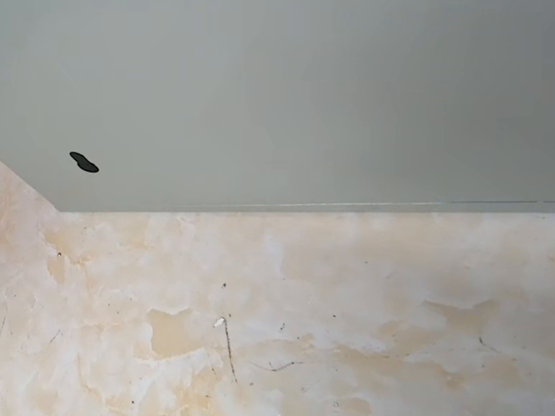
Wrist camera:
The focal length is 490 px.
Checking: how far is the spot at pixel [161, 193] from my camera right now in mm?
311
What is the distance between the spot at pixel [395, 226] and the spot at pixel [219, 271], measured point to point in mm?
99
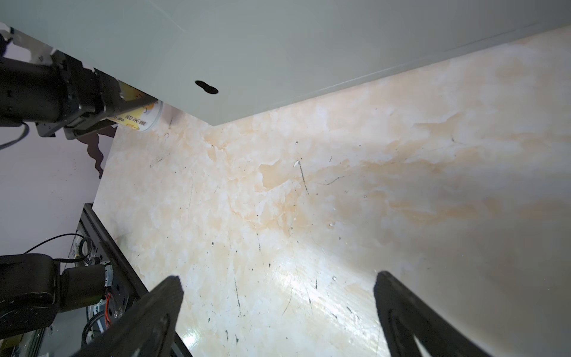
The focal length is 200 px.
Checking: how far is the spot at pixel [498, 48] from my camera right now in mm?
133
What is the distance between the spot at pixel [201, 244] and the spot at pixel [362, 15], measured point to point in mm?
274
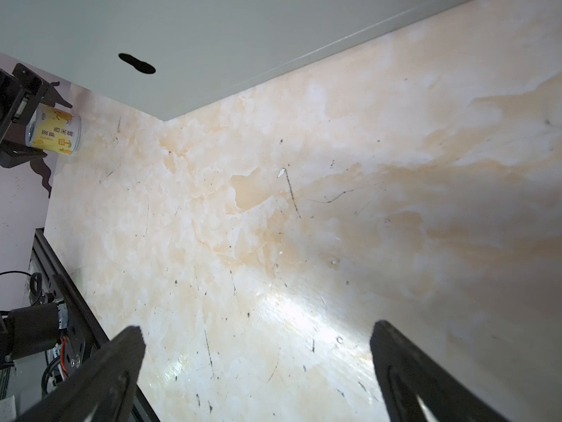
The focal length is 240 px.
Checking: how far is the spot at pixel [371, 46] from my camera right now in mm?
140
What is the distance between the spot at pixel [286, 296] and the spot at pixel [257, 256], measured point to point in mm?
33
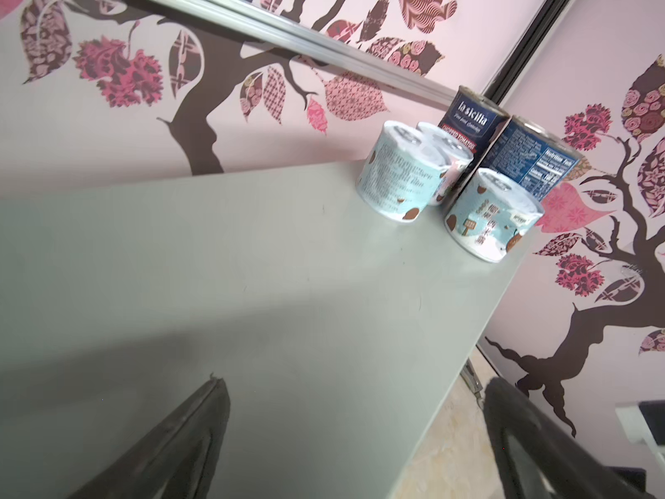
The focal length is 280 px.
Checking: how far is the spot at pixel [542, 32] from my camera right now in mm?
560
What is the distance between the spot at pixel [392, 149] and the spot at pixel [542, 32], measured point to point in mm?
633
